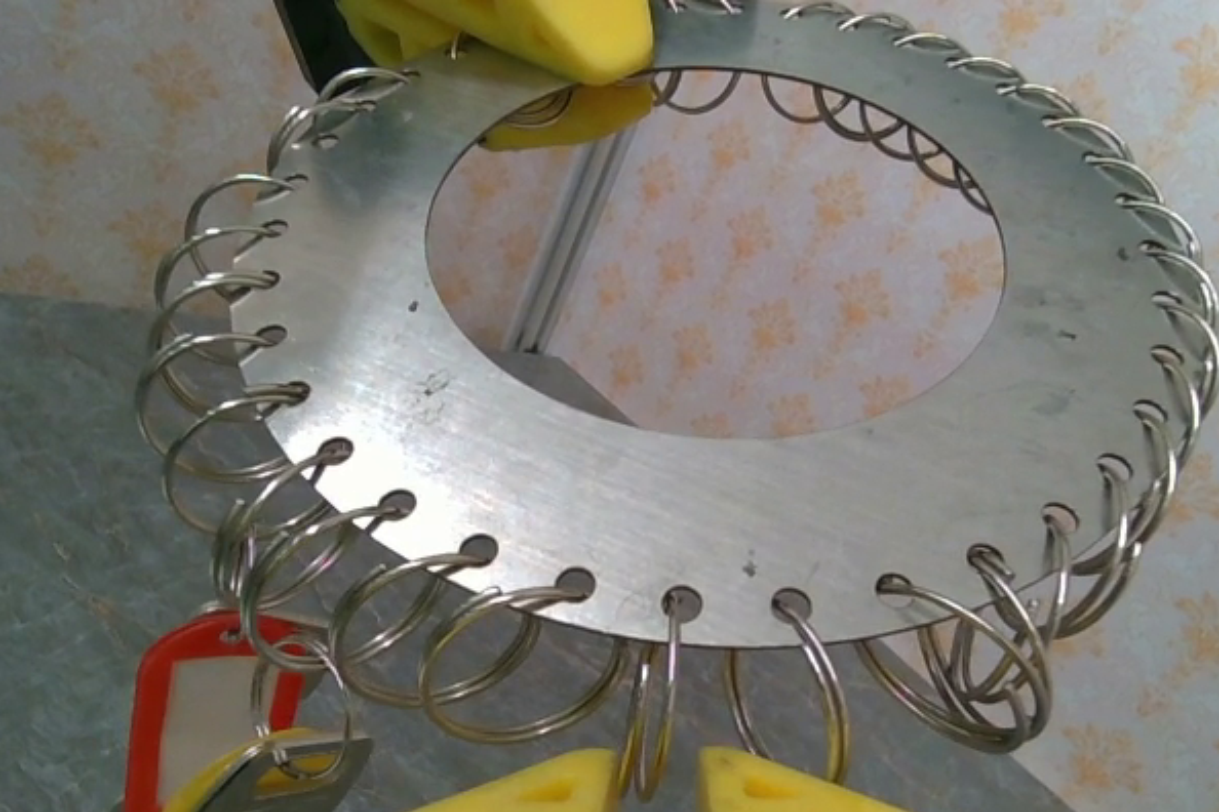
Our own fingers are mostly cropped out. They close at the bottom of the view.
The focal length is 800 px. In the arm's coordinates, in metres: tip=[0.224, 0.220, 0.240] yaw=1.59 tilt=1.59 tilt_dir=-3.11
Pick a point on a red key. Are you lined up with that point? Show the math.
Red key: pixel (189, 708)
Spot straight below the gripper: (662, 786)
Gap right in the picture ≈ -0.059 m
Gap up in the picture ≈ 0.018 m
Picture right, in the arm's axes = (cos(yaw), sin(yaw)) = (cos(1.59), sin(1.59)) = (-0.019, 1.000)
Picture up, in the arm's axes = (-sin(yaw), cos(yaw)) = (-1.000, -0.019)
Move = gap right * picture right + gap up * picture up = -0.059 * (-0.019, 1.000) + 0.018 * (-1.000, -0.019) = (-0.017, -0.059) m
Goal = tip + move = (0.224, 0.220) + (-0.017, -0.059) = (0.207, 0.161) m
Length of the move = sqrt((-0.017)^2 + (-0.059)^2) = 0.061 m
Lined up (within 0.02 m)? 0.061 >= 0.02, so no
